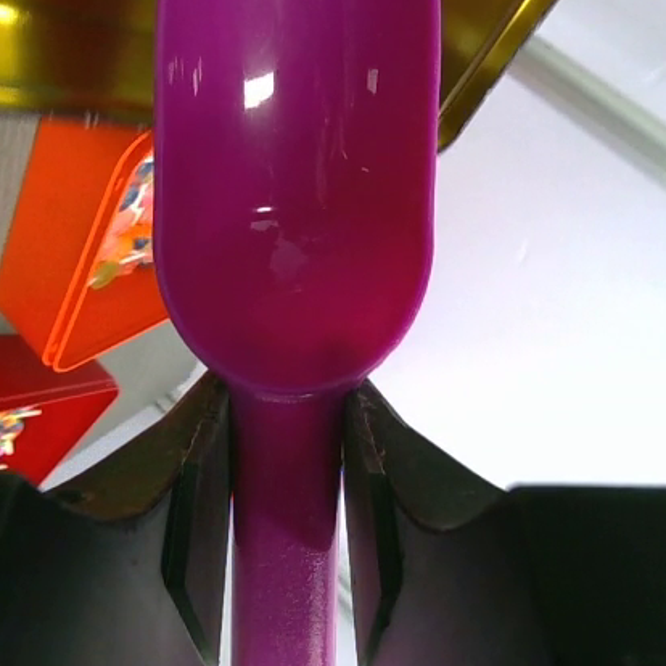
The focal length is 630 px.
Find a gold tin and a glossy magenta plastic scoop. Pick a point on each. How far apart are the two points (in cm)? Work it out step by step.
Gold tin: at (18, 12), depth ≈ 12.4 cm
Glossy magenta plastic scoop: at (296, 24), depth ≈ 10.7 cm
Offset across the image ≈ 5.6 cm
Depth offset = 12.4 - 10.7 = 1.7 cm
Straight-line distance = √(offset across the image² + depth offset²) = √(5.6² + 1.7²) = 5.9 cm
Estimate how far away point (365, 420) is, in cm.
10.1
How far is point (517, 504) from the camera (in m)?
0.04
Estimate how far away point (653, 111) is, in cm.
47.0
